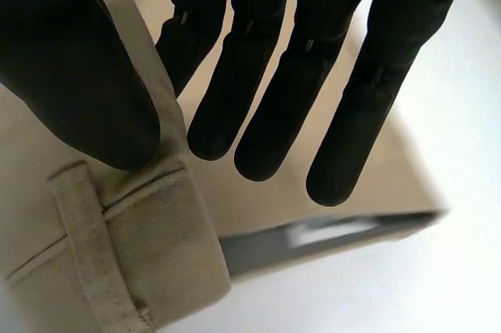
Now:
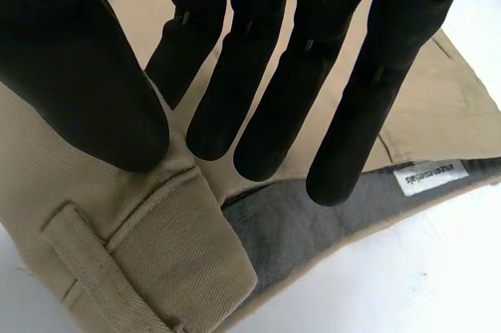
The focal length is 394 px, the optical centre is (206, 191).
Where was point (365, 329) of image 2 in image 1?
out of view
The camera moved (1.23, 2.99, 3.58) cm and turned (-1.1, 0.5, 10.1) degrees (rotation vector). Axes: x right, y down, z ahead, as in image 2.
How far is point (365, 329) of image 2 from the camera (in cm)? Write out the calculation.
In image 1: out of view, so can't triangulate
Estimated depth ≈ 18.0 cm
